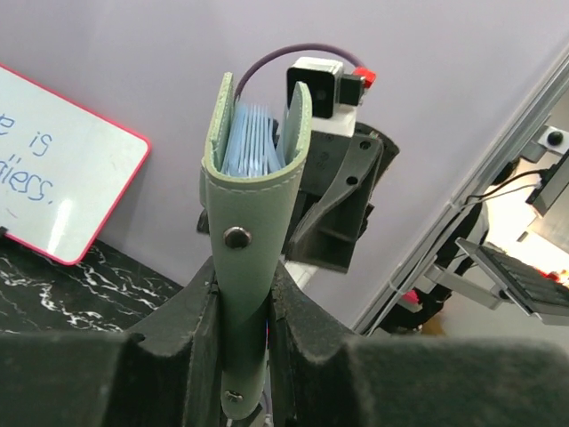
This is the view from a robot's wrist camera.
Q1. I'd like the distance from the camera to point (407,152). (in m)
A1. That's 0.788 metres.

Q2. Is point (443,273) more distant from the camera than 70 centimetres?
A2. yep

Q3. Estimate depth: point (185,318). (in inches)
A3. Roughly 3.2 inches from the viewpoint.

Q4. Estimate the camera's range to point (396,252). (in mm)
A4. Around 851 millimetres.

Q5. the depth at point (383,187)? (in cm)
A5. 81.2 centimetres or so.

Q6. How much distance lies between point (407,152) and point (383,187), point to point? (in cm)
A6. Around 8.2 centimetres.

